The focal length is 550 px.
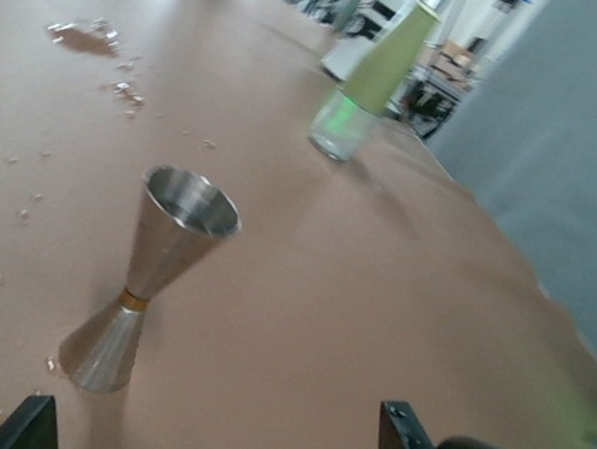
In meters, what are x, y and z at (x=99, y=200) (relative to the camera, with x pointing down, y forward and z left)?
(-0.018, 0.404, 0.151)

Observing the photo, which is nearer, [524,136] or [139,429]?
[139,429]

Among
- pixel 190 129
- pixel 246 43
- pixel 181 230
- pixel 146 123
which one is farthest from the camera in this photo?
pixel 246 43

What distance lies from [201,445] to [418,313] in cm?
33.0

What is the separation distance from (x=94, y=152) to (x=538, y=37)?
1.911 meters

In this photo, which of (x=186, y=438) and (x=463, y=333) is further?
(x=463, y=333)

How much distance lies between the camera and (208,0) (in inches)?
45.67

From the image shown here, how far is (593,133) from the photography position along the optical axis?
1658mm

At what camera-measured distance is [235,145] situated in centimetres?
64.0

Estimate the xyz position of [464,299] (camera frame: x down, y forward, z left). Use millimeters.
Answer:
(90, 677, -198)

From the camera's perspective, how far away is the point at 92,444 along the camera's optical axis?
25.6cm

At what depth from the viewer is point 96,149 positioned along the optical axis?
455 millimetres

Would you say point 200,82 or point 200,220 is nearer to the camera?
point 200,220

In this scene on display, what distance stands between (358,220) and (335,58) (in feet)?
2.295

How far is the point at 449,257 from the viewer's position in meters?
0.764

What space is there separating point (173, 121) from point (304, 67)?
0.654 metres

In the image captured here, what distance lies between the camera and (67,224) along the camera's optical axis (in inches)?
14.27

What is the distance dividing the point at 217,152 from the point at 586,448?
0.475m

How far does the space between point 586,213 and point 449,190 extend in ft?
2.457

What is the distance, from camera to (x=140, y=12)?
0.827 m

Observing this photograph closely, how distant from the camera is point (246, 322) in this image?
1.305 feet

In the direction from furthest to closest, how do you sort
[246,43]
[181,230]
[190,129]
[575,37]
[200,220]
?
1. [575,37]
2. [246,43]
3. [190,129]
4. [200,220]
5. [181,230]

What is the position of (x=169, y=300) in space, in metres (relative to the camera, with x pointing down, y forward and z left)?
(0.052, 0.365, 0.088)
